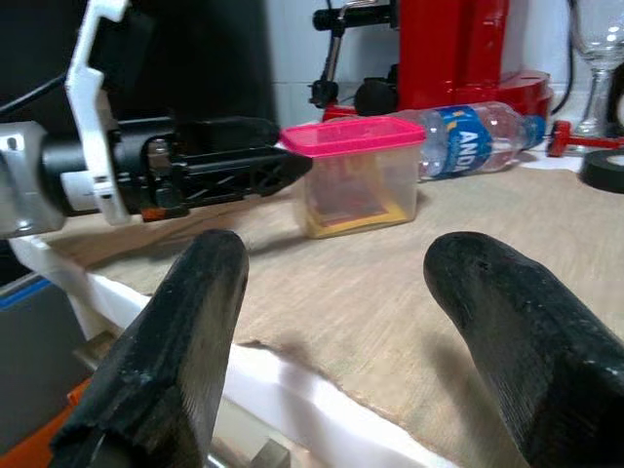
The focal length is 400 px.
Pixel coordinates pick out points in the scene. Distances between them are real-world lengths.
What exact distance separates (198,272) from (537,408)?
0.07m

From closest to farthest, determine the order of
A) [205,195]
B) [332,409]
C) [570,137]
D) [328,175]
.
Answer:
[332,409] < [205,195] < [328,175] < [570,137]

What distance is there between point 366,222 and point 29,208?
20.5 centimetres

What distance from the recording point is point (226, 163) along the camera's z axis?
21.4 cm

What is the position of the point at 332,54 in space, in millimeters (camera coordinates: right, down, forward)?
(24, -244, 540)

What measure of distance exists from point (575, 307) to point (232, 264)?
6.9cm

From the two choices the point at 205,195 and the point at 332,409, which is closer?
the point at 332,409

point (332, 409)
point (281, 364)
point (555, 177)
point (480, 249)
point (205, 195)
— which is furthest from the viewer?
point (555, 177)

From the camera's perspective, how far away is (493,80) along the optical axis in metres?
0.45

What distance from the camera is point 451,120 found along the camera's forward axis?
35.1 centimetres

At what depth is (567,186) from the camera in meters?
0.34

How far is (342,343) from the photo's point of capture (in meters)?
0.18

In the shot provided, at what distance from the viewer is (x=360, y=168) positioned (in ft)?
0.88

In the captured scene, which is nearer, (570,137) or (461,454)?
(461,454)

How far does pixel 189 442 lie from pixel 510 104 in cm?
46.2

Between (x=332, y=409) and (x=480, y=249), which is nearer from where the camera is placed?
(x=480, y=249)

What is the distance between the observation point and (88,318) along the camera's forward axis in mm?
328

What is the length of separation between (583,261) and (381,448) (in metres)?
0.17

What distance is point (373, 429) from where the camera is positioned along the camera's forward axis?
0.15 meters

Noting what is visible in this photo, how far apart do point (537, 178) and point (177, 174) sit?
323 mm

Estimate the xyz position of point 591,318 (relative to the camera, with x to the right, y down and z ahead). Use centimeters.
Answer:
(4.4, 1.4, 6.3)

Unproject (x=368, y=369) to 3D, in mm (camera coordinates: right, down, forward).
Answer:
(23, 60, 168)

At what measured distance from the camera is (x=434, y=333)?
7.20 inches
